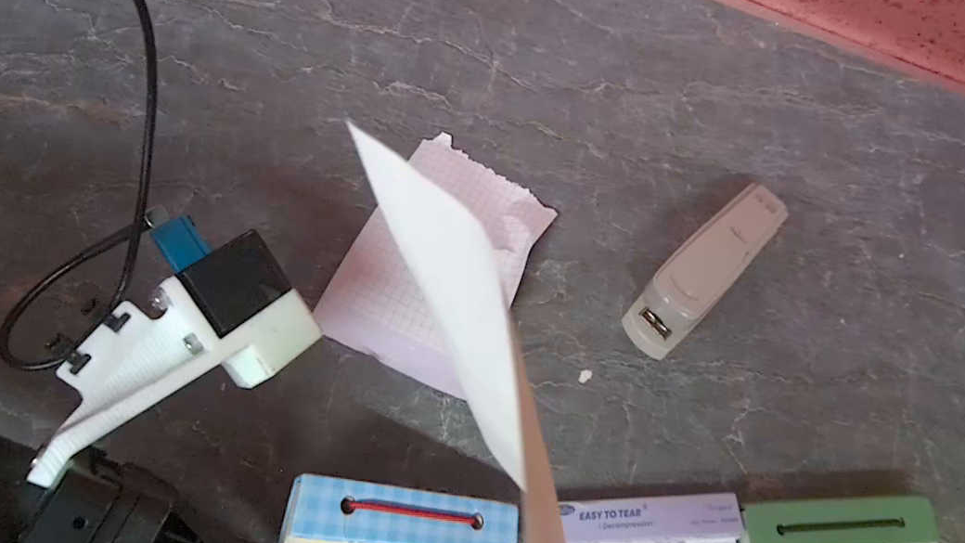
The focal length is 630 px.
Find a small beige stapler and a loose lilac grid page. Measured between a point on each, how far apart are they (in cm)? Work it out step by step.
Small beige stapler: pixel (712, 269), depth ≈ 29.9 cm
Loose lilac grid page: pixel (384, 294), depth ≈ 31.4 cm
Difference across the image ≈ 16.1 cm
Depth difference = 31.4 − 29.9 = 1.5 cm
Straight-line distance = √(difference across the image² + depth difference²) = √(16.1² + 1.5²) = 16.2 cm
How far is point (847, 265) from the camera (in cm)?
36.5
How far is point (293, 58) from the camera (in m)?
0.38
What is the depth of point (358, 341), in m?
0.31
